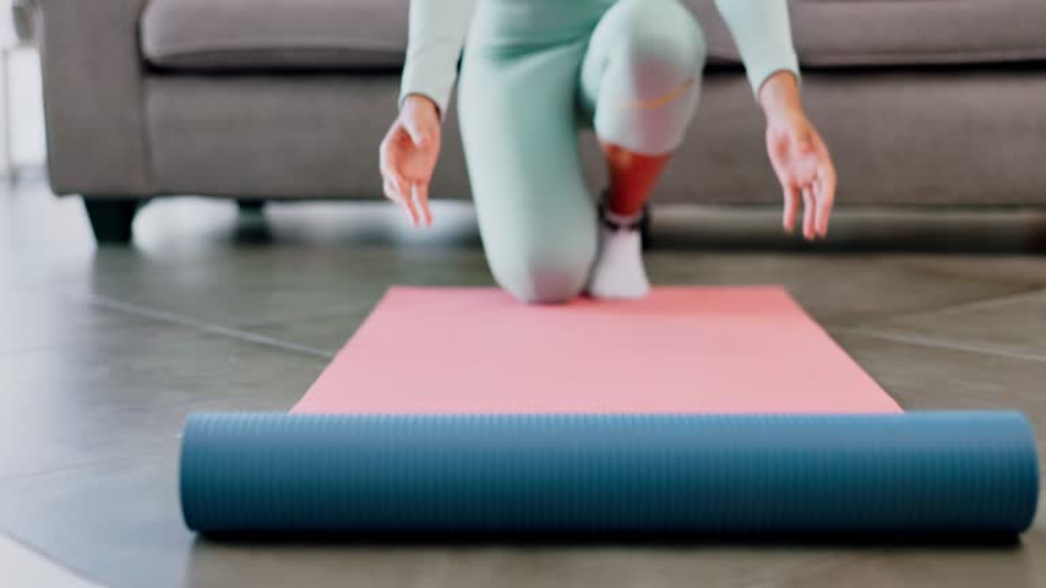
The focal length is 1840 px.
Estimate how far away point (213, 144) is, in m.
3.184
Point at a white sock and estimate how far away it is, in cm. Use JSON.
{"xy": [619, 260], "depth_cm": 260.5}
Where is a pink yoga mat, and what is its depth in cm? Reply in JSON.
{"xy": [590, 355], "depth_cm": 221.1}
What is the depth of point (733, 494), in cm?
165.0
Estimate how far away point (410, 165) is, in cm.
197.0
